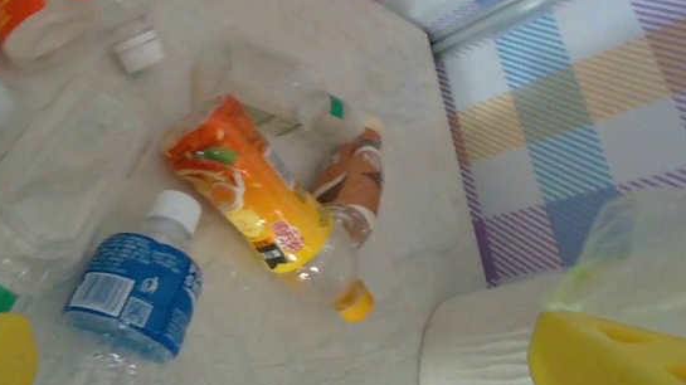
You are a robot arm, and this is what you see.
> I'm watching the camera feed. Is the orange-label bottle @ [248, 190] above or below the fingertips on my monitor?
In the camera image, the orange-label bottle @ [248, 190] is above the fingertips.
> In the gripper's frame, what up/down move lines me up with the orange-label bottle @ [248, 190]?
The up/down move of the end effector in its own frame that lines it up with the orange-label bottle @ [248, 190] is 96 millimeters down.
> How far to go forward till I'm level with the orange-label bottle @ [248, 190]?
The remaining forward travel before the fingers are even with the orange-label bottle @ [248, 190] is 219 millimeters.
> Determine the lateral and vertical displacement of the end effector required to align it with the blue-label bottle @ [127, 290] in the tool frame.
The sideways and vertical offset from the gripper's axis to the blue-label bottle @ [127, 290] is 74 millimeters left and 95 millimeters down.
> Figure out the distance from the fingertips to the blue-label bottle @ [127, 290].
From the fingertips, the distance to the blue-label bottle @ [127, 290] comes to 171 millimeters.
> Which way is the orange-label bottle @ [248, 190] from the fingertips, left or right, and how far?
Relative to the jaws, the side-to-side position of the orange-label bottle @ [248, 190] is 19 millimeters left.
